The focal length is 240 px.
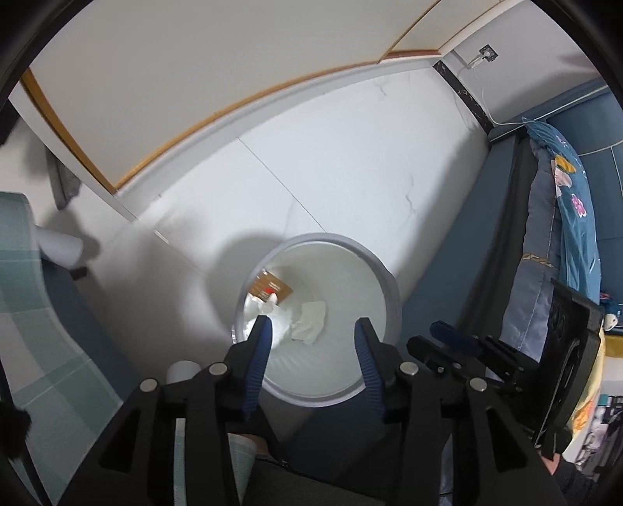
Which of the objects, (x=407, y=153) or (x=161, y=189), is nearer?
(x=161, y=189)

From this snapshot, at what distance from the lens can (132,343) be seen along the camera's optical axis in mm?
343

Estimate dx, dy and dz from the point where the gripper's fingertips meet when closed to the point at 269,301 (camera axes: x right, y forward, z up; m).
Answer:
(-0.072, 0.282, -0.028)

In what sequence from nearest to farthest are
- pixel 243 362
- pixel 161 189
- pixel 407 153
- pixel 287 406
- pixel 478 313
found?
pixel 243 362 < pixel 478 313 < pixel 161 189 < pixel 287 406 < pixel 407 153

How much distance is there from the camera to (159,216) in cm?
39.0

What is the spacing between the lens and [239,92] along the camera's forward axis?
31.0cm

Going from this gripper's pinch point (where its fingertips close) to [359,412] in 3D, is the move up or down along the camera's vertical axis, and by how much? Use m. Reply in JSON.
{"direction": "down", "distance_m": 0.213}

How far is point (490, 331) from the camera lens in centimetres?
27.6

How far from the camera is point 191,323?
0.39 m

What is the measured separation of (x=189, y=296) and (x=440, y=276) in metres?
0.53

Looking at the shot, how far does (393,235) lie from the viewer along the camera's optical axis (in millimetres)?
572

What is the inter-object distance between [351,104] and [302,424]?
2.742 feet

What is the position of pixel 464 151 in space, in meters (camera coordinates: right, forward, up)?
(0.659, 0.782, 0.488)

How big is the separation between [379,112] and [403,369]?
77.4 centimetres

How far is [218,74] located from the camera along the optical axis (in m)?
0.23

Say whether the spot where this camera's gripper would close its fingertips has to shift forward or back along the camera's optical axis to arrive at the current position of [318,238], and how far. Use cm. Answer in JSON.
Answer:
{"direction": "forward", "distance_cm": 12.5}

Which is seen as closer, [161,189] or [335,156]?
[161,189]

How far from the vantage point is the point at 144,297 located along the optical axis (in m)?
0.37

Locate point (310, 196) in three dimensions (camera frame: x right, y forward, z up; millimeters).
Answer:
(1, 505, 149)

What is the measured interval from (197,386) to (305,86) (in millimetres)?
579

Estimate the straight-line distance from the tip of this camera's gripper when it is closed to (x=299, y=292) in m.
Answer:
0.31

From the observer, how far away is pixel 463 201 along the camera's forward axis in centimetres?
71.4

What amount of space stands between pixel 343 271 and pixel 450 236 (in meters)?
0.44

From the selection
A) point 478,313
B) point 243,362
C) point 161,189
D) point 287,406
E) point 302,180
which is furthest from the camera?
point 302,180

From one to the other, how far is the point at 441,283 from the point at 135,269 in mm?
622

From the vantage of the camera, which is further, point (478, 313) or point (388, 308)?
point (478, 313)

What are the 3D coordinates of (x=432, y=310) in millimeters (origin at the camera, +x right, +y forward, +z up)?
(239, 421, -88)
